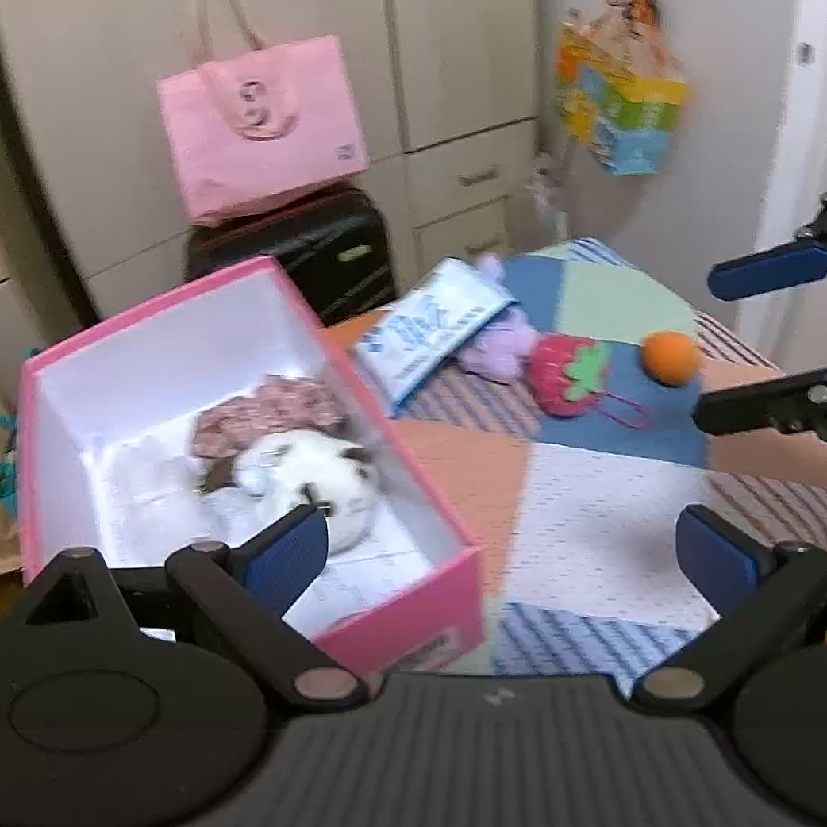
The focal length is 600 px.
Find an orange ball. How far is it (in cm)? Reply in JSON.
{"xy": [671, 355], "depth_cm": 43.6}
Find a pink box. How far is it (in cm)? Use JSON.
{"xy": [129, 380], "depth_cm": 38.5}
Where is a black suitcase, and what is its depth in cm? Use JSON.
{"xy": [328, 240], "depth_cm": 93.3}
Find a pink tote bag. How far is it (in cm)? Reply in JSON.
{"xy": [261, 125], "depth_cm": 85.6}
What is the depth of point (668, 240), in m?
1.113
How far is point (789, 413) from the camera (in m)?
0.175
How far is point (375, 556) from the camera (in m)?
0.345
